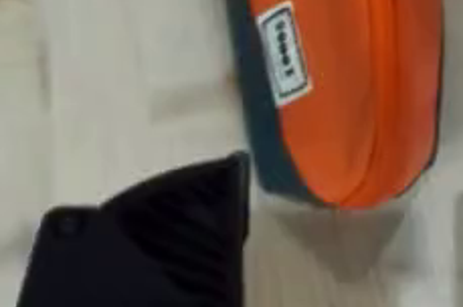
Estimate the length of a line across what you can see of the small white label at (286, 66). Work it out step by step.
True size ~ 3.6 cm
Edges: (273, 9), (294, 97)
Size in pixels = sqrt((294 - 273)**2 + (97 - 9)**2) = 90 px
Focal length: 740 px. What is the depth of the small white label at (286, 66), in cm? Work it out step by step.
Depth = focal length * true size / size in pixels = 740 * 3.6 / 90 = 29.6 cm
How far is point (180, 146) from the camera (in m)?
0.324
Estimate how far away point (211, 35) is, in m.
0.334
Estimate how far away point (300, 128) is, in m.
0.280
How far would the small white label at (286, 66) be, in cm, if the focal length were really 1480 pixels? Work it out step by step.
Depth = focal length * true size / size in pixels = 1480 * 3.6 / 90 = 59.2 cm
